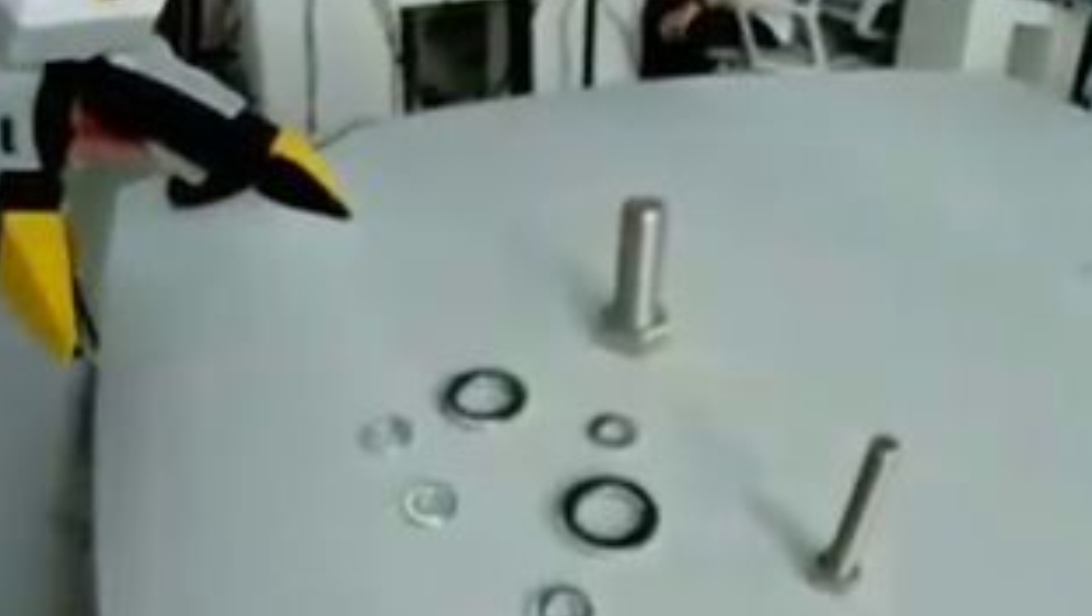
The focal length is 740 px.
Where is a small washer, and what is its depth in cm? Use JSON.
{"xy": [607, 512], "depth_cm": 25.5}
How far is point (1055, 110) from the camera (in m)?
0.812
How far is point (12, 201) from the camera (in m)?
0.168
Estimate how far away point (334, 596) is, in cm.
22.3
